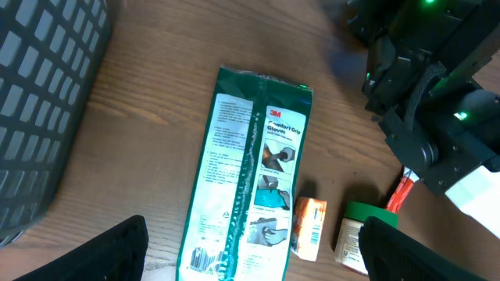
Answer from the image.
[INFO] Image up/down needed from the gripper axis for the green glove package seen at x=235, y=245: down
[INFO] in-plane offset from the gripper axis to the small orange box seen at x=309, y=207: right: 74 millimetres, down: 146 millimetres
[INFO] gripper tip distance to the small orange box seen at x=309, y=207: 245 millimetres
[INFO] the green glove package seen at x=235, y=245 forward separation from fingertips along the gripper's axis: 152 millimetres
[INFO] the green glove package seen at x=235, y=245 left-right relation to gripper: left
